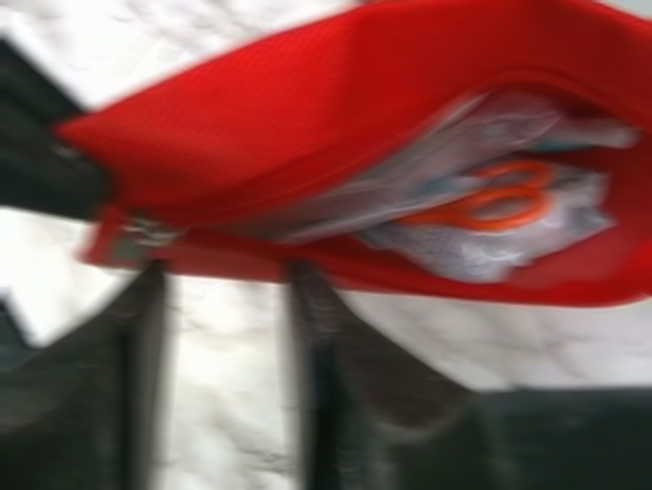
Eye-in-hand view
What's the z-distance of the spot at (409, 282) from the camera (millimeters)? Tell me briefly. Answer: Depth: 185 mm.
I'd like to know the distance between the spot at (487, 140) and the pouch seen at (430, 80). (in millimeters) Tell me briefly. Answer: Somewhere around 38 mm.
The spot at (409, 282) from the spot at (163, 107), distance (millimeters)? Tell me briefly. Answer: roughly 96 mm
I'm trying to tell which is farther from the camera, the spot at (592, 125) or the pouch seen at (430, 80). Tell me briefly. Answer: The spot at (592, 125), by depth.
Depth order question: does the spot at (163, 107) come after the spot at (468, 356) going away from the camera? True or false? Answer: False.
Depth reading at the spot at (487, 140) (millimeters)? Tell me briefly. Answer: Roughly 165 mm from the viewpoint.
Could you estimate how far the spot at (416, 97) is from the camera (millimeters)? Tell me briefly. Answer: Roughly 132 mm.
